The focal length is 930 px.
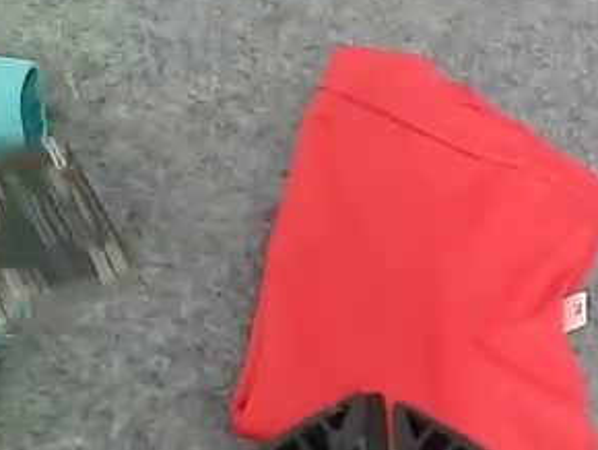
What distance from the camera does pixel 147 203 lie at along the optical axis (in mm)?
366

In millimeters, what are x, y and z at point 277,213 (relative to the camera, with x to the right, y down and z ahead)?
(-9, -4, 381)

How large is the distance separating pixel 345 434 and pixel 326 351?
0.209m

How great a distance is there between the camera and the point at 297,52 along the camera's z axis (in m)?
0.414

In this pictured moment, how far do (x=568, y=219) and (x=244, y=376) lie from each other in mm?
142

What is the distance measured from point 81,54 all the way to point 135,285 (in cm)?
9.5

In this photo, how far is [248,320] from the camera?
1.182 ft

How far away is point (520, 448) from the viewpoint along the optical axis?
1.074 feet

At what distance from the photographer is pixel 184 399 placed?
342 mm

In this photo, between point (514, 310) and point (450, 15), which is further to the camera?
point (450, 15)

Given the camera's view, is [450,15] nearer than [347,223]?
No

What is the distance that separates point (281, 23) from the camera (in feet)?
1.370

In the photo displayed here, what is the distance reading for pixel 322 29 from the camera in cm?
42.3

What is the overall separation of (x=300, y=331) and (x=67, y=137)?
11.5 centimetres

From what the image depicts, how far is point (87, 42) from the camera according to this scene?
38.4 centimetres

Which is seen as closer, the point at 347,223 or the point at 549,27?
the point at 347,223

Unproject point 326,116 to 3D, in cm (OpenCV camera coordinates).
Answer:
(1.1, -4.2, 36.4)
